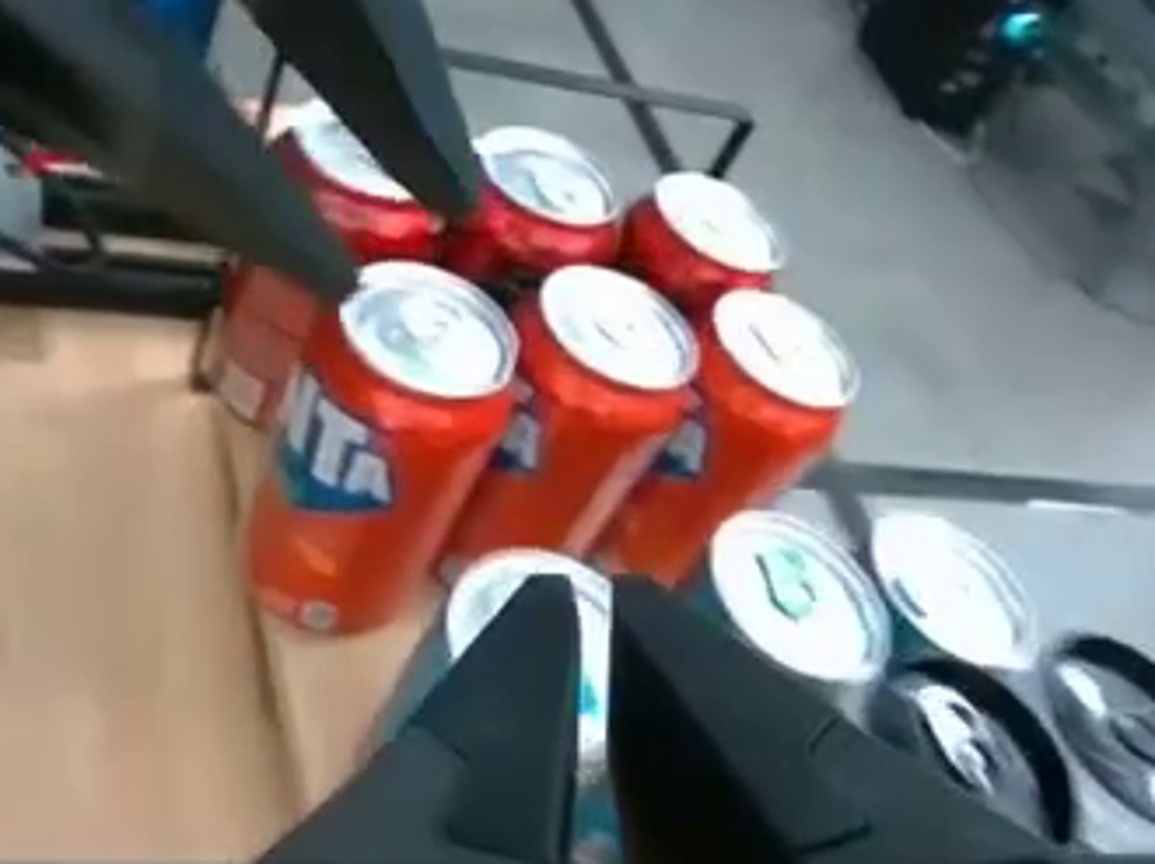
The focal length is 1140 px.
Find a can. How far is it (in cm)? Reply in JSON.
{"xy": [393, 407], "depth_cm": 31.5}
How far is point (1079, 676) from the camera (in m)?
0.28
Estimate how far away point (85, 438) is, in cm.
46.6
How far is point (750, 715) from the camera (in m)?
0.07
